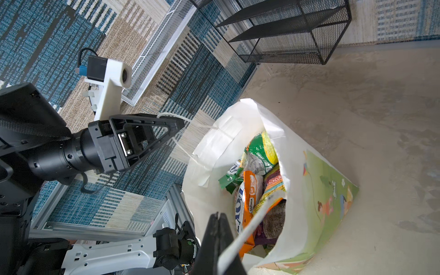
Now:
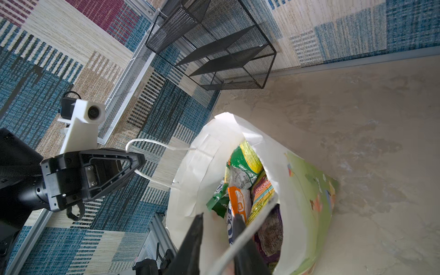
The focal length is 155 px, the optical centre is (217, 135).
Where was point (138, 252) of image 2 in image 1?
[154, 216]
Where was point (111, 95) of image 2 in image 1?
[143, 53]
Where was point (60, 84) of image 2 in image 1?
[92, 33]
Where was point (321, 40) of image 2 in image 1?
[425, 5]
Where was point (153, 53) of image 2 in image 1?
[194, 8]
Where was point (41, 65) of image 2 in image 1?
[74, 7]
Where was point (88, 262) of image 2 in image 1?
[110, 217]
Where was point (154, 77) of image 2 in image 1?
[188, 39]
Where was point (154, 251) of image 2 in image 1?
[171, 220]
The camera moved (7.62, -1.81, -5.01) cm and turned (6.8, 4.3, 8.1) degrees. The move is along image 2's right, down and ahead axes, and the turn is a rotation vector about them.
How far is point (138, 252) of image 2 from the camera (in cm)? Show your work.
In image 1: (154, 216)
Lens distortion: small, but non-square pixels can throw off triangulation
Depth by eye ≈ 76.5 cm
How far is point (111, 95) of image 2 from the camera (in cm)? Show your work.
In image 1: (143, 53)
Lens distortion: small, but non-square pixels can throw off triangulation
Depth by eye ≈ 57.4 cm
